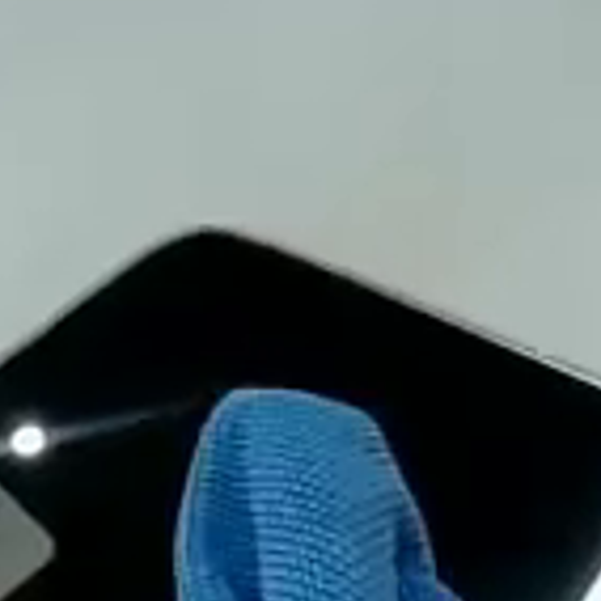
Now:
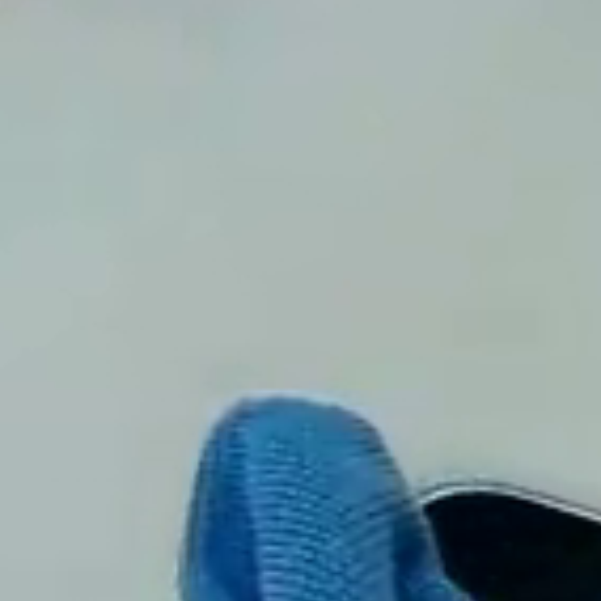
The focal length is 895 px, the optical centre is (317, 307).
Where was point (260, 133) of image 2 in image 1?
[179, 22]
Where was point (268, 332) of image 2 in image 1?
[131, 149]
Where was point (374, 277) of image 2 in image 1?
[218, 119]
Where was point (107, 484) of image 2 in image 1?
out of view
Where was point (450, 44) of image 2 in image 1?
out of view
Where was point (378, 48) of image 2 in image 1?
out of view
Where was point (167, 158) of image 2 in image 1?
[104, 36]
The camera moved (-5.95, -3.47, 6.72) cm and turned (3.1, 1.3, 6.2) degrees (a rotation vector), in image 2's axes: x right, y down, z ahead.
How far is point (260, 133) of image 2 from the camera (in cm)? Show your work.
Match in image 1: (179, 22)
Lens distortion: too large to triangulate
Estimated depth ≈ 30.4 cm
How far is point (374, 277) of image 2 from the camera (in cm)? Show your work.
Match in image 1: (218, 119)
Lens distortion: small
Without the rotation = (218, 119) rotated by (-3.1, -1.3, -6.2) degrees = (181, 181)
Shift in x = 181 - 374 = -193 px
Pixels from centre = 181 - 317 = -136 px
Depth = (focal length * move right - pixels from centre * move ahead) / shift = (895 * (-5.95) - (-136) * 6.72) / (-193) = (-5325.25 - (-913.92)) / (-193) = -4411.33 / (-193) = 22.9 cm
